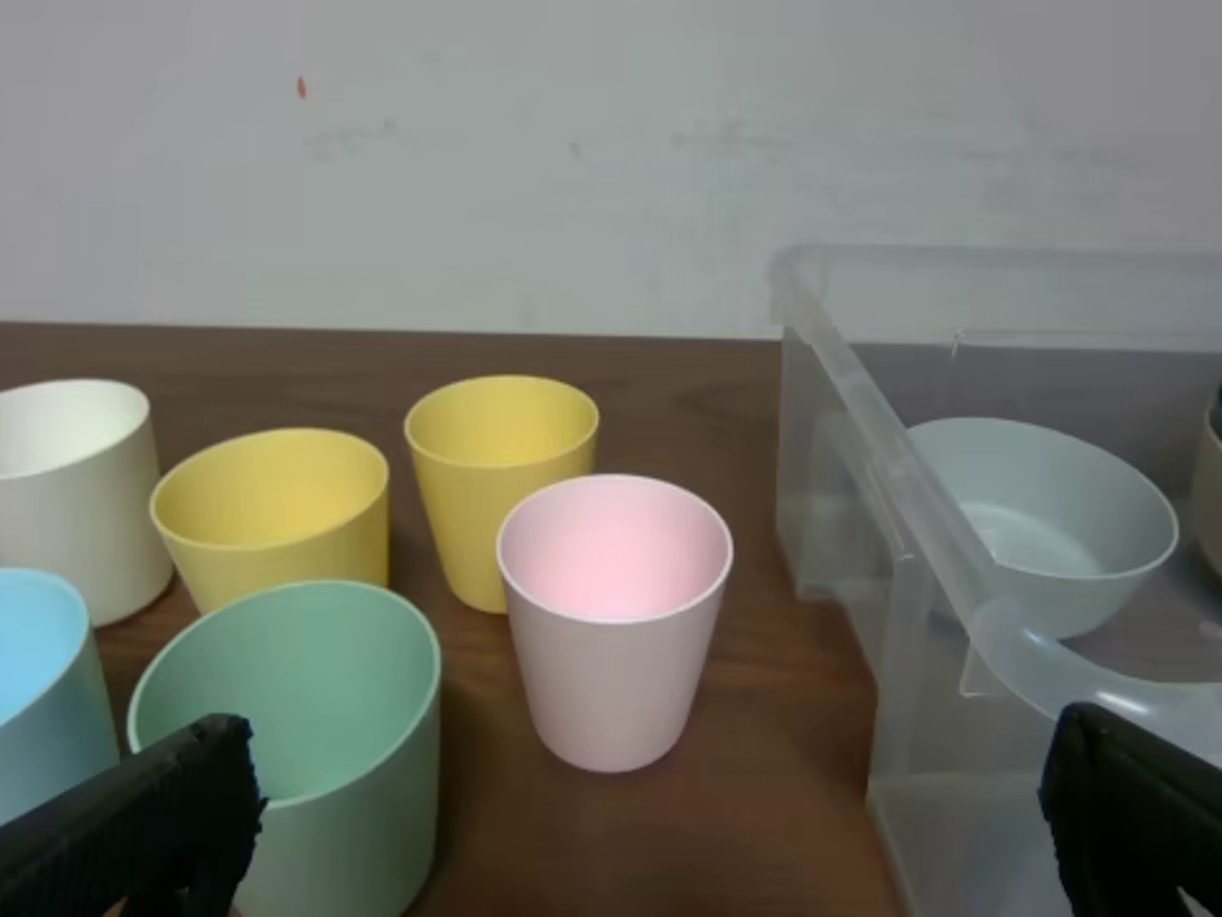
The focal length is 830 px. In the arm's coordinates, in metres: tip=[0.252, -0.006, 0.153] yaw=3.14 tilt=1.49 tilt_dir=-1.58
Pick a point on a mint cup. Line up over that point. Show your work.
Mint cup: at (314, 661)
Where the gripper would land: below the image
Gap right in the image: about -0.090 m
Gap up in the image: about 0.121 m
Image right, in the arm's axes = (cos(yaw), sin(yaw)) = (cos(3.14), sin(3.14)) = (-1.000, 0.002)
Image up, in the arm's axes = (-sin(yaw), cos(yaw)) = (-0.002, -1.000)
Move = gap right * image right + gap up * image up = -0.090 * (-1.000, 0.002) + 0.121 * (-0.002, -1.000) = (0.090, -0.121) m
New position = tip + move = (0.252, -0.006) + (0.090, -0.121) = (0.342, -0.127) m
Length of the move = sqrt(0.090^2 + (-0.121)^2) = 0.151 m
Lined up before moving (within 0.02 m)? 0.151 >= 0.02, so no
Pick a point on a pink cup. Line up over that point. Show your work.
Pink cup: at (614, 538)
Where the gripper would land: below the image
Gap right in the image: about 0.000 m
Gap up in the image: about 0.181 m
Image right, in the arm's axes = (cos(yaw), sin(yaw)) = (cos(3.14), sin(3.14)) = (-1.000, 0.002)
Image up, in the arm's axes = (-sin(yaw), cos(yaw)) = (-0.002, -1.000)
Move = gap right * image right + gap up * image up = 0.000 * (-1.000, 0.002) + 0.181 * (-0.002, -1.000) = (0.000, -0.181) m
New position = tip + move = (0.252, -0.006) + (0.000, -0.181) = (0.252, -0.187) m
Length of the move = sqrt(0.000^2 + (-0.181)^2) = 0.181 m
Lined up before moving (within 0.02 m)? 0.181 >= 0.02, so no
